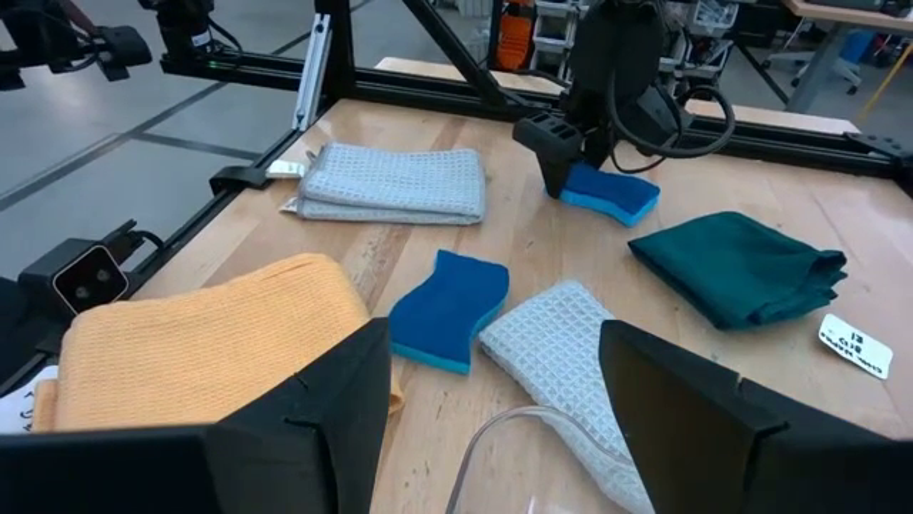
> The sponge — how far ahead of the fingertips along the approach axis?
14.1 inches
> how far sideways is the sponge from the tool tip
5.7 inches to the right
